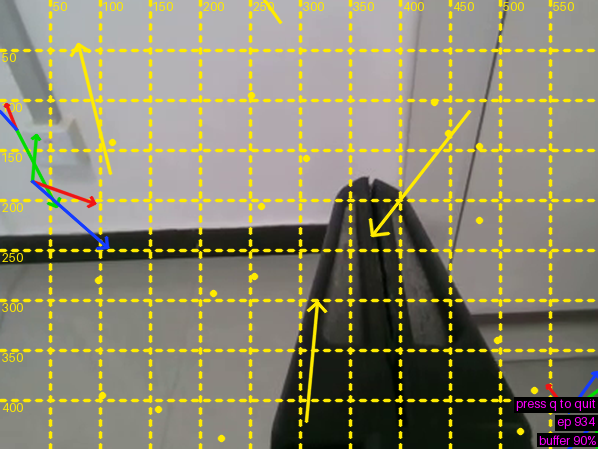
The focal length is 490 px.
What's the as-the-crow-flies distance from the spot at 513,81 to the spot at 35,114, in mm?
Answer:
551
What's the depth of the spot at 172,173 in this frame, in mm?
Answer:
683
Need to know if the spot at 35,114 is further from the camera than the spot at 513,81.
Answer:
yes
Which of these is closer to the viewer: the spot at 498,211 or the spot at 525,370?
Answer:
spot at 498,211
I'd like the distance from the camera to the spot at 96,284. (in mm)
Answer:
748
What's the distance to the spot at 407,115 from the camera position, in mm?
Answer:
632
